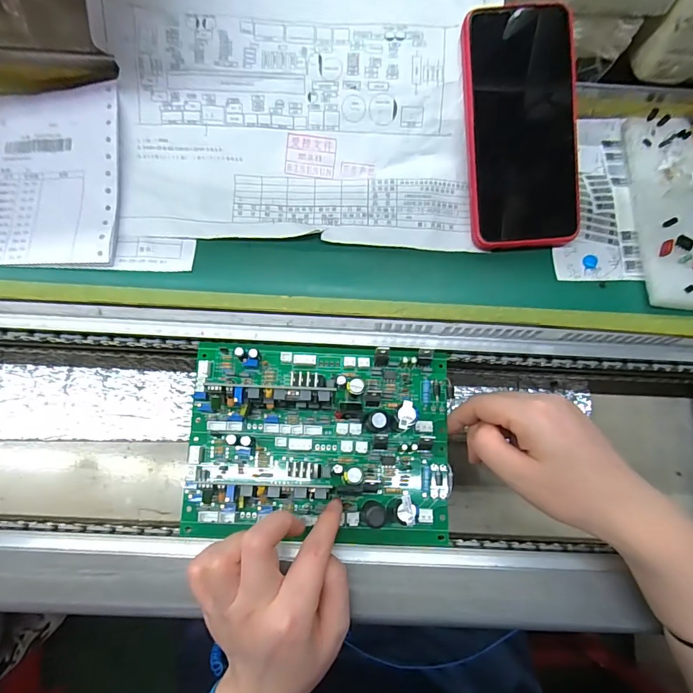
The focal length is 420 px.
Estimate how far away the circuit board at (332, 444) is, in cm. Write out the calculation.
Edge pixels: (188, 444), (448, 444)
Actual size ≈ 17.2 cm
Apparent size = 448 − 188 = 260 px
Distance from the camera = focal length × actual size ÷ apparent size = 420 × 17.2 ÷ 260 = 27.8 cm
